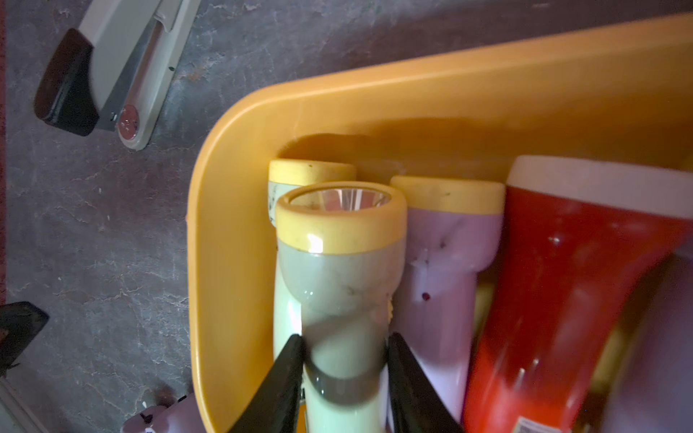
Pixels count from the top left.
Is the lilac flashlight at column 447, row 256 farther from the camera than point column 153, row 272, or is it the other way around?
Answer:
point column 153, row 272
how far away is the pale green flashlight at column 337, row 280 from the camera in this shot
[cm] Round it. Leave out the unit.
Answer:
8
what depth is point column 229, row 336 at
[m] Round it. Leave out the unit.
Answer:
0.13
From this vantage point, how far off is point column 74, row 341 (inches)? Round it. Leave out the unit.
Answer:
12
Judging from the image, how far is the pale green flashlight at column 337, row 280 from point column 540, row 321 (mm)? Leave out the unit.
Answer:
75
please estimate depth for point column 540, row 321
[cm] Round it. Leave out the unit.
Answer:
9
